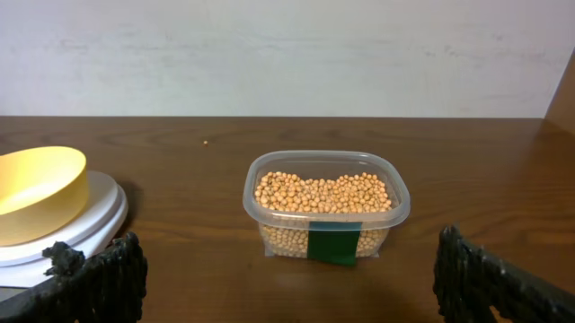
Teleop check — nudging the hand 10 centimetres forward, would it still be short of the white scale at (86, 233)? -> yep
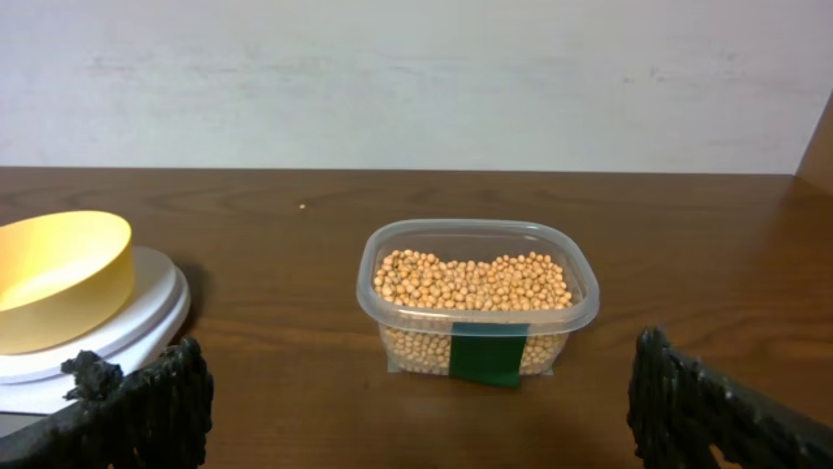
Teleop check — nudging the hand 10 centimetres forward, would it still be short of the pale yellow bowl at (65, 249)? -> yep
